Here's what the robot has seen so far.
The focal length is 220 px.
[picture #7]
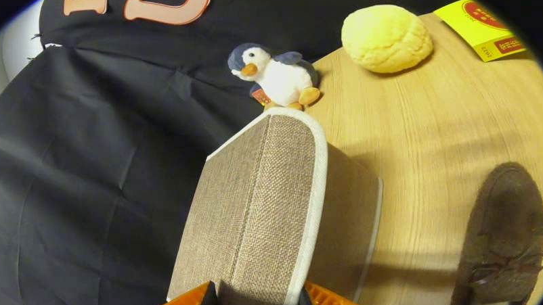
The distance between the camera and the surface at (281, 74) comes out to 471 millimetres.
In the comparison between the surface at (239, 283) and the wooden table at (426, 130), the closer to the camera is the surface at (239, 283).
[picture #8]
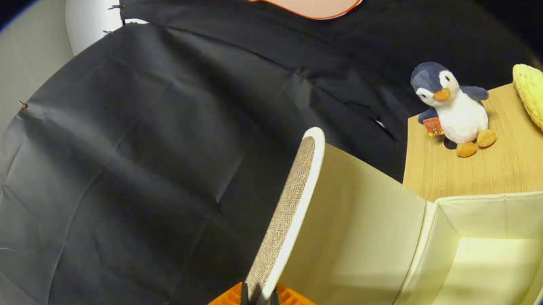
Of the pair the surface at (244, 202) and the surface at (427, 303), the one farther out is the surface at (244, 202).
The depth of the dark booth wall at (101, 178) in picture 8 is 532 millimetres.
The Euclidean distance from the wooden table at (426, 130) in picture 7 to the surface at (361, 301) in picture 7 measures 266 millimetres.
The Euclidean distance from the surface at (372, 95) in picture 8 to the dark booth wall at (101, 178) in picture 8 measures 1005 millimetres.
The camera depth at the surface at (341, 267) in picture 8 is 147 millimetres.
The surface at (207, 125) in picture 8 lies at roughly 728 millimetres from the camera.
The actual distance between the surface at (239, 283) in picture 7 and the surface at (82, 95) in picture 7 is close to 1090 millimetres.
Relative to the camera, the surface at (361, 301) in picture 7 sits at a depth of 195 millimetres.
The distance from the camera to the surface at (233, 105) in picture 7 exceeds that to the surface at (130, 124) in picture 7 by 195 millimetres.
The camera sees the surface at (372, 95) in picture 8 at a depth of 800 millimetres.
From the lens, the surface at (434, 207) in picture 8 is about 214 millimetres away.
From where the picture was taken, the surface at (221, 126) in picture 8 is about 739 millimetres away.
